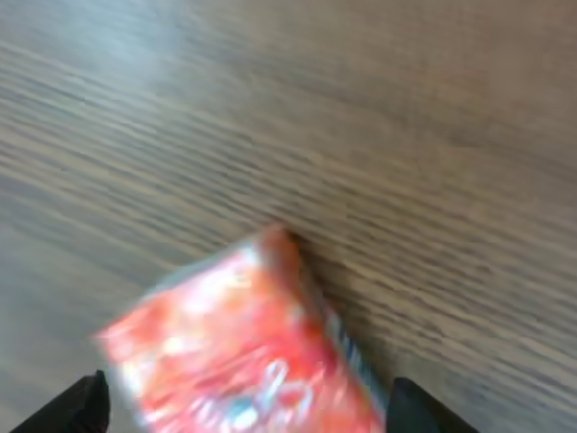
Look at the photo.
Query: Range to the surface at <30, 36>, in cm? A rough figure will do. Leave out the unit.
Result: 14
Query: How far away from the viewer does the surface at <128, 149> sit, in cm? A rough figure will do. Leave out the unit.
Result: 14
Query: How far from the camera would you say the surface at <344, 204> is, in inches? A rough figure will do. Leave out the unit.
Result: 5
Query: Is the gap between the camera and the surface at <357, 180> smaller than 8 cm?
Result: No
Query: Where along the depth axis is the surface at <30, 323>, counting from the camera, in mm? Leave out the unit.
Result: 152
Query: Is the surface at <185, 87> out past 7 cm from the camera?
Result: Yes
